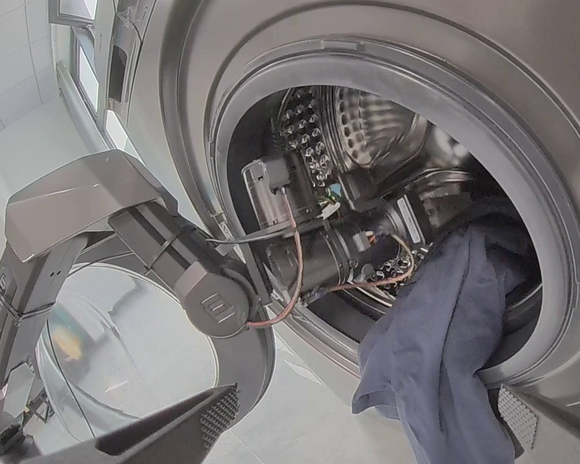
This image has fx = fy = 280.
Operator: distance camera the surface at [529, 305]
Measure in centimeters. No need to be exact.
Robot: around 19 cm
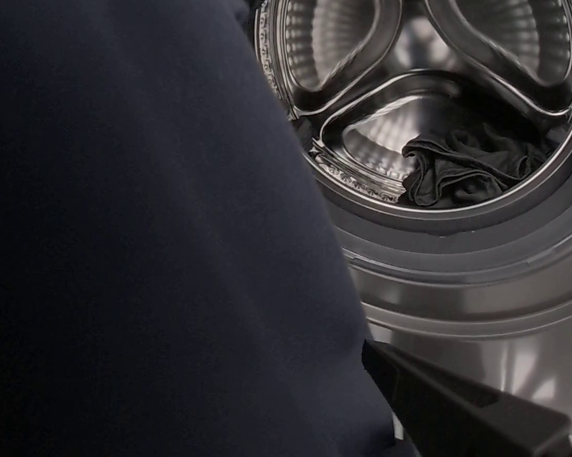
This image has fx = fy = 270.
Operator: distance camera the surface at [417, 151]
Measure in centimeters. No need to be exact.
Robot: around 31 cm
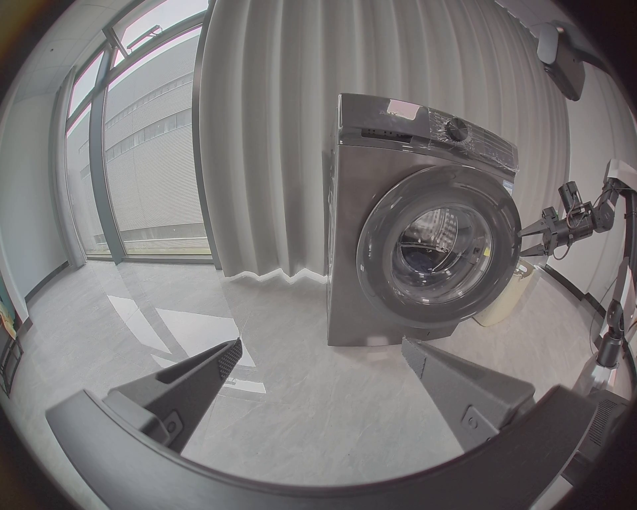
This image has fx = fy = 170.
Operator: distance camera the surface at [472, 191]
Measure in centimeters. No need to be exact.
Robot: around 36 cm
